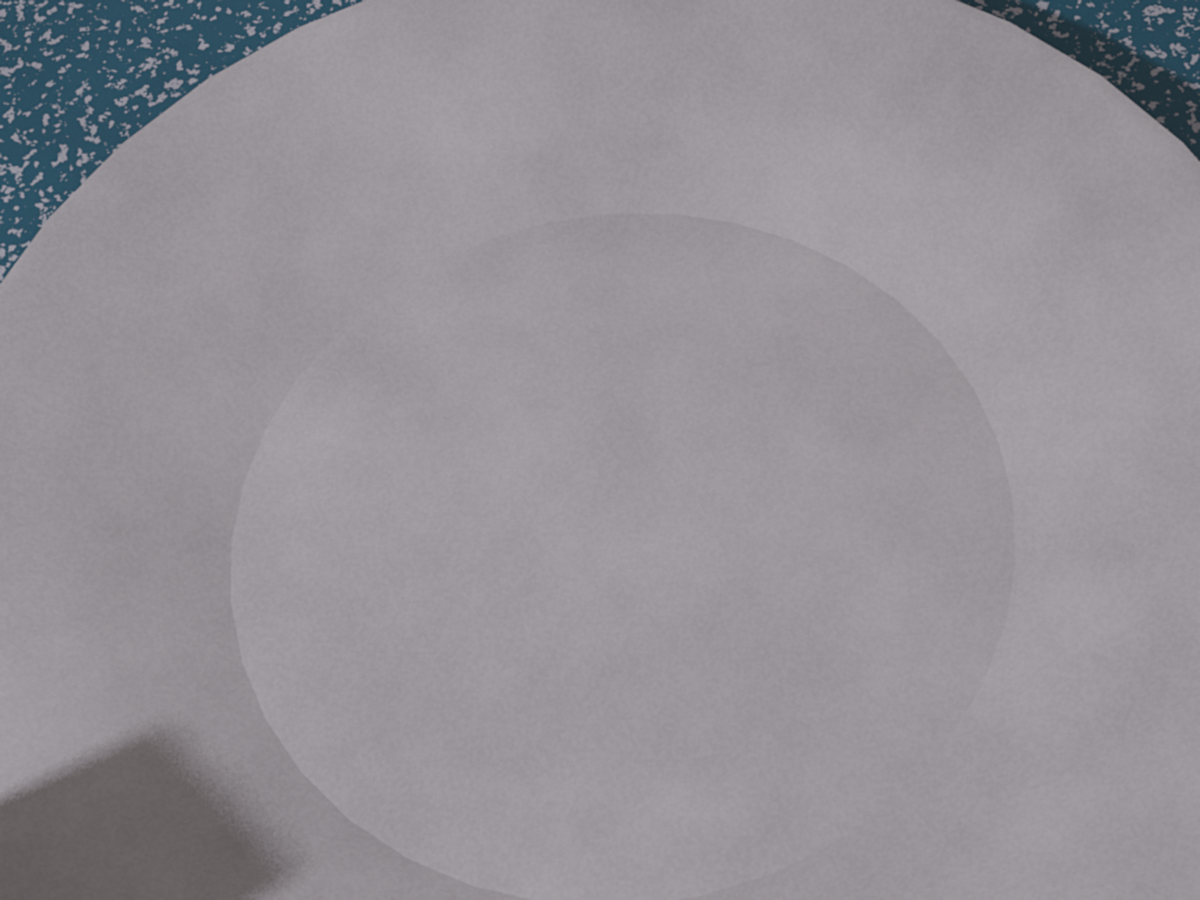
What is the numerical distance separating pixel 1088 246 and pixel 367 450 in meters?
0.126

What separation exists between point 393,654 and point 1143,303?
0.134 metres

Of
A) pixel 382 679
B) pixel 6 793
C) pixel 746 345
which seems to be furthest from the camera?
pixel 746 345

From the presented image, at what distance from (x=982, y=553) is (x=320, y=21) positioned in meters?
0.154

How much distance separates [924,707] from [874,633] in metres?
0.014

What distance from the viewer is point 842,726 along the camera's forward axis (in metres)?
0.287

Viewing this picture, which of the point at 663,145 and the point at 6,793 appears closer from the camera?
the point at 6,793

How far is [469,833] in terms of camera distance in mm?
283

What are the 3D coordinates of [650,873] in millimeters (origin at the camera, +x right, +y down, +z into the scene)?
(7, 62, 277)

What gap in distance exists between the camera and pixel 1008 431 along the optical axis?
31.0 centimetres

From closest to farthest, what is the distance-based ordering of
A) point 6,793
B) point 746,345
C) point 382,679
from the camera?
1. point 6,793
2. point 382,679
3. point 746,345

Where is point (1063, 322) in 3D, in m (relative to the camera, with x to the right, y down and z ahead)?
(0.077, -0.021, 0.313)

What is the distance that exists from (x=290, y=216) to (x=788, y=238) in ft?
0.292

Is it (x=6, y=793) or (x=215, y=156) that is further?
(x=215, y=156)

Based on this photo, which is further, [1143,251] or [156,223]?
[156,223]

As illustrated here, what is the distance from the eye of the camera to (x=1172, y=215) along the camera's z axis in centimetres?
31.0

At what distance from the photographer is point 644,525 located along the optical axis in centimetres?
30.8

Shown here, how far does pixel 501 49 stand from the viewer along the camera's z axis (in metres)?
0.348

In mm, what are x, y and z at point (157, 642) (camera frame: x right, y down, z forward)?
(-70, 31, 300)

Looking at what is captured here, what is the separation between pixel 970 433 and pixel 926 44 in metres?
0.073

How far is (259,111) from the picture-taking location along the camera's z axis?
342mm

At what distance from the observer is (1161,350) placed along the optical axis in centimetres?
30.3

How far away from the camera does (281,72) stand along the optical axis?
0.344m
